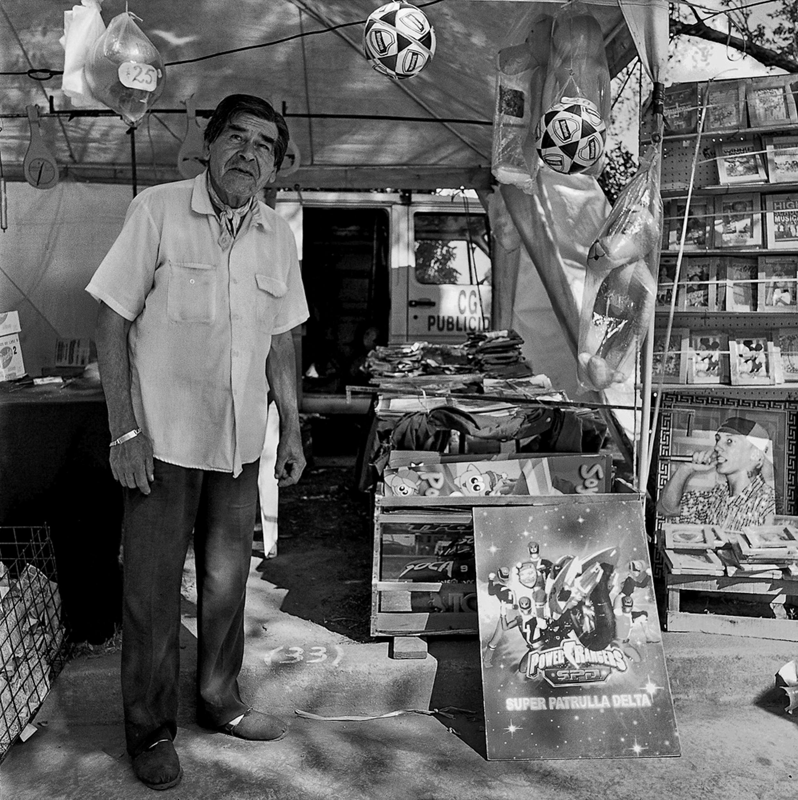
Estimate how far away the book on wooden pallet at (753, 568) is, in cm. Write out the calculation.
Endpoints: (720, 560), (784, 564)
Actual size ≈ 27.9 cm
Size in the image = sqrt((784 - 720)^2 + (564 - 560)^2) = 64 px
Focal length ≈ 860 px
Distance from the camera = focal length * actual size / size in the image = 860 * 27.9 / 64 = 374.9 cm
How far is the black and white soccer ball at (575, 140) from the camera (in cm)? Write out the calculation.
Endpoints: (570, 97), (570, 174)
Actual size ≈ 31.5 cm
Size in the image = 174 - 97 = 77 px
Distance from the camera = focal length * actual size / size in the image = 860 * 31.5 / 77 = 351.8 cm
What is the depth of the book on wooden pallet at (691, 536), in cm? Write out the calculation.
Endpoints: (664, 537), (728, 538)
Actual size ≈ 29.8 cm
Size in the image = sqrt((728 - 664)^2 + (538 - 537)^2) = 64 px
Distance from the camera = focal length * actual size / size in the image = 860 * 29.8 / 64 = 400.4 cm
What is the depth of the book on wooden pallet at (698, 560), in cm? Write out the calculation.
Endpoints: (665, 561), (721, 563)
Actual size ≈ 24.9 cm
Size in the image = sqrt((721 - 665)^2 + (563 - 561)^2) = 56 px
Distance from the camera = focal length * actual size / size in the image = 860 * 24.9 / 56 = 382.4 cm
